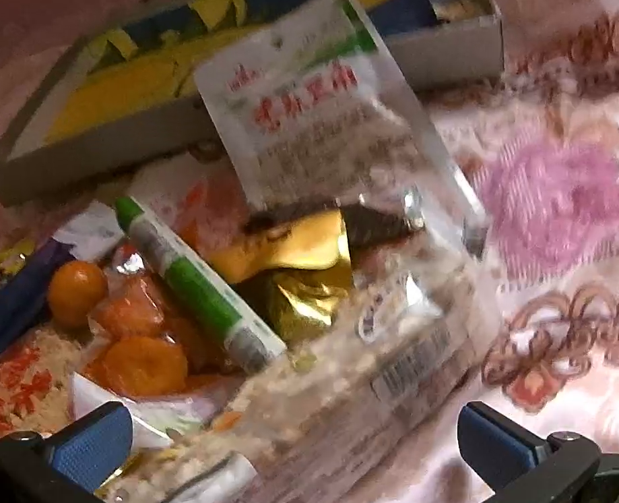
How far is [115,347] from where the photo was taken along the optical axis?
7.56 inches

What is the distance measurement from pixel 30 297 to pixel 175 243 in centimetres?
10.1

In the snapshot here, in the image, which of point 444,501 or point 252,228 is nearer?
point 444,501

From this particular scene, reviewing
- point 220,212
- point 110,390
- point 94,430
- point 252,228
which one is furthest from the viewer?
point 220,212

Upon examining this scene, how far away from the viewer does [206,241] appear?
262 millimetres

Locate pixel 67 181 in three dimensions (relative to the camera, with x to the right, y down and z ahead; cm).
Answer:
(-16.3, -4.9, 31.1)

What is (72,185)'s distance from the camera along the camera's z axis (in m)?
0.337

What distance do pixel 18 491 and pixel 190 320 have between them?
5.49 inches

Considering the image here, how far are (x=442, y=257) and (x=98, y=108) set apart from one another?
351 millimetres

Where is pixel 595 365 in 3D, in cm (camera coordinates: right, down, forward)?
(10.3, 3.9, 15.7)

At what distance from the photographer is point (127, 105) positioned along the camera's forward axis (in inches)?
14.96

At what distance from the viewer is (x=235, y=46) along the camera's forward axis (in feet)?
0.874

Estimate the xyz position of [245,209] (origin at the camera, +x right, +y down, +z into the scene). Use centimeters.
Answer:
(-3.4, -2.3, 26.6)

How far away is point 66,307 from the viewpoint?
22.7 cm

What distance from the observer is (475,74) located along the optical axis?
265 millimetres

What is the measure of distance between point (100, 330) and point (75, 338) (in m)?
0.032

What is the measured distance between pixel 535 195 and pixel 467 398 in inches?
3.99

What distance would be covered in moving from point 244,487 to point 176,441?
53 mm

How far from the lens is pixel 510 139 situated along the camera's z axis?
0.238 m

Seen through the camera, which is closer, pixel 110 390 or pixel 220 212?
pixel 110 390

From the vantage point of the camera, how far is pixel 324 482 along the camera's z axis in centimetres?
13.9

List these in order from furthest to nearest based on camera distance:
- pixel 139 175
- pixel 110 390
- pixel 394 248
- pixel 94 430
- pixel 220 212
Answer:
1. pixel 139 175
2. pixel 220 212
3. pixel 394 248
4. pixel 110 390
5. pixel 94 430

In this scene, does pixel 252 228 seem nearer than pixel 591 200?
No
